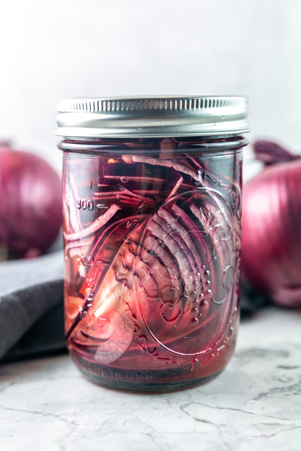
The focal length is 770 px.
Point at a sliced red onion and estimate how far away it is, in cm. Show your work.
Location: (94, 225)
Edge pixels: (67, 241), (120, 208)
Apparent size = √((120 − 67)² + (241 − 208)²) = 62 px
Actual size ≈ 2.9 cm
Distance from the camera = focal length × actual size / apparent size = 770 × 2.9 / 62 = 36.0 cm
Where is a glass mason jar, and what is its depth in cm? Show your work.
Location: (151, 238)
Edge pixels: (149, 389), (154, 98)
Apparent size = √((154 − 149)² + (389 − 98)²) = 291 px
Actual size ≈ 13.4 cm
Distance from the camera = focal length × actual size / apparent size = 770 × 13.4 / 291 = 35.5 cm
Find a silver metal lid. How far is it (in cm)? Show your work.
Location: (153, 116)
Edge pixels: (57, 118), (246, 114)
Apparent size = √((246 − 57)² + (118 − 114)²) = 189 px
Actual size ≈ 8.4 cm
Distance from the camera = focal length × actual size / apparent size = 770 × 8.4 / 189 = 34.2 cm
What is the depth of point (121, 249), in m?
0.35
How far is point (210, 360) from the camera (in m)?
0.37
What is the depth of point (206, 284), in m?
0.36
